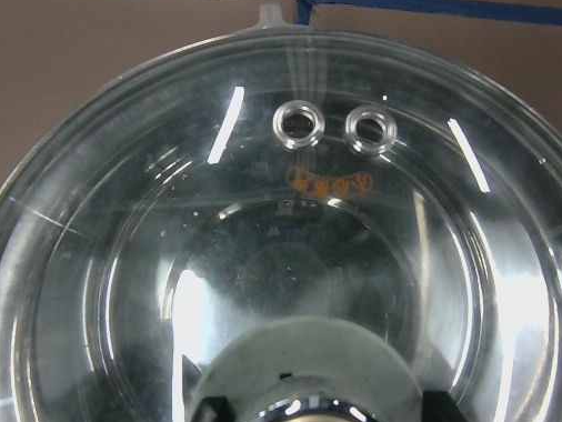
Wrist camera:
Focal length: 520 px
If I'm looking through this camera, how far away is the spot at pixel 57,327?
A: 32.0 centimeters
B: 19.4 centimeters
B
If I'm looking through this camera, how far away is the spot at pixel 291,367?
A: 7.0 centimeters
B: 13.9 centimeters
B
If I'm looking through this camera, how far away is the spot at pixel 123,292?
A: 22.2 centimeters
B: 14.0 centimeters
A
